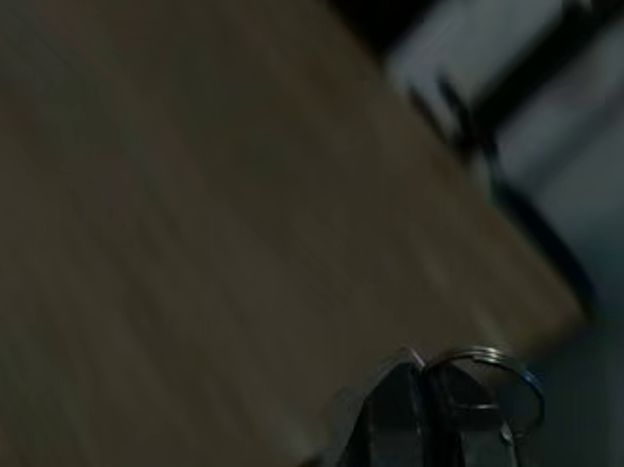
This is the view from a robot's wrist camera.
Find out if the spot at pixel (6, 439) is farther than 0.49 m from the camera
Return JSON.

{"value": false}

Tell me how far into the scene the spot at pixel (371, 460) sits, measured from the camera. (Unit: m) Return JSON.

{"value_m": 0.080}

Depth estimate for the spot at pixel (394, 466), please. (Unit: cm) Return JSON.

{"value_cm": 7.9}

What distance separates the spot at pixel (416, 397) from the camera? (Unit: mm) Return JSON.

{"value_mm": 94}

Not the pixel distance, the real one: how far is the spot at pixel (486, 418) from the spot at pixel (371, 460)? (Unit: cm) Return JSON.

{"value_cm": 1.6}

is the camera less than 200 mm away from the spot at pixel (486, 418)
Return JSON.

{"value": true}

